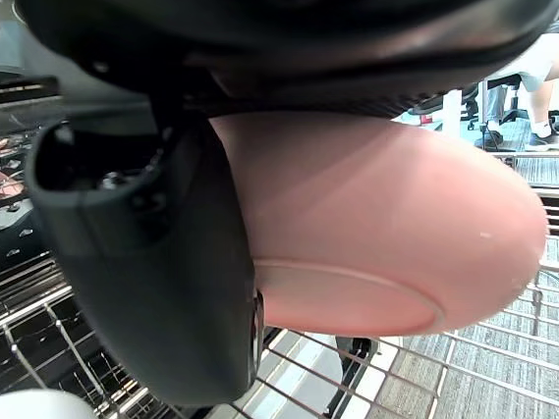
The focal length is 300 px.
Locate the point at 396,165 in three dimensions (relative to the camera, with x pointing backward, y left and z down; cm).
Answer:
(-7.6, -3.1, -1.2)

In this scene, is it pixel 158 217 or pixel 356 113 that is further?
pixel 356 113

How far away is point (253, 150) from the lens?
0.244ft

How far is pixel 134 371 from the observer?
72 mm

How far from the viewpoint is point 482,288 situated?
0.090 metres

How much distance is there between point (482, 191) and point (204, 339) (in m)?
0.082

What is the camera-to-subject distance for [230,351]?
76 millimetres

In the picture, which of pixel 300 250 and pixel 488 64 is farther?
pixel 300 250

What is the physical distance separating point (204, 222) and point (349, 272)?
0.145 feet

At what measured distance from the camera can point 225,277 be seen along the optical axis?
6.6 cm

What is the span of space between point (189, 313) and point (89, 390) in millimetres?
183

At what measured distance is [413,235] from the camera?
0.079m

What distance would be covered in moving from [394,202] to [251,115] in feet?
0.142

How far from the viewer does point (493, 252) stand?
8.3 cm

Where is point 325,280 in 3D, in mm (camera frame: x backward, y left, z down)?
(-87, -14, 21)

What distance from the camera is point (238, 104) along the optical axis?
0.064 m

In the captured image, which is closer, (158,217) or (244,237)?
(158,217)

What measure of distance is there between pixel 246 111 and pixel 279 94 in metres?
0.014

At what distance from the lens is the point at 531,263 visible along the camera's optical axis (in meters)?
0.089

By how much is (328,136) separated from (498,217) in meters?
0.055

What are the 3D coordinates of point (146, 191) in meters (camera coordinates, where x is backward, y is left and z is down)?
(-0.047, 0.020, -0.003)
